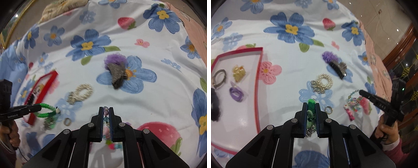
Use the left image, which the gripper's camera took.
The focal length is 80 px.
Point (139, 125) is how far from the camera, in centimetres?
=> Estimated at 13.7 centimetres.
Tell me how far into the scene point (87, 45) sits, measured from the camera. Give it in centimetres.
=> Around 42.2 centimetres.
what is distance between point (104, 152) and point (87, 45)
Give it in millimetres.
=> Looks like 503 millimetres.
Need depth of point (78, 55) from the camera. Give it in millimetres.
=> The depth is 388 millimetres.
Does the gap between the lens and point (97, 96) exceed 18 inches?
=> No
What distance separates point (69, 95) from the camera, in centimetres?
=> Approximately 23.9 centimetres.
